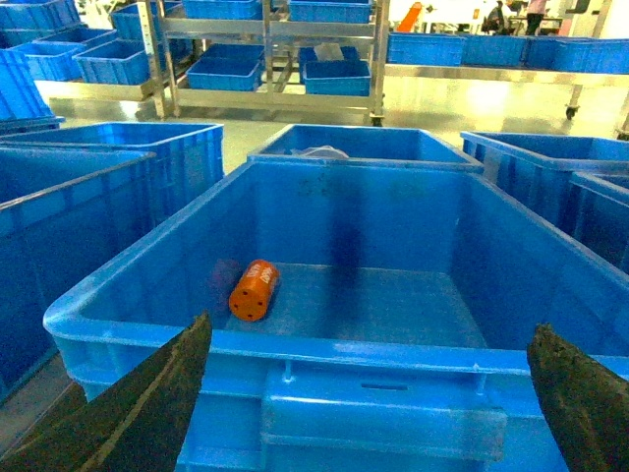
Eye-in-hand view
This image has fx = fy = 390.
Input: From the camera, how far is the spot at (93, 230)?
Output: Approx. 465 mm.
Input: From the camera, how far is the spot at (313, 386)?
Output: Approx. 173 mm.
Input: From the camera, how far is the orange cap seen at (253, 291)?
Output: Approx. 446 mm.
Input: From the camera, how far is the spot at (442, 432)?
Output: Approx. 171 mm.
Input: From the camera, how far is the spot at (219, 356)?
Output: Approx. 179 mm.
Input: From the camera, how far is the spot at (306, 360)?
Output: Approx. 163 mm.
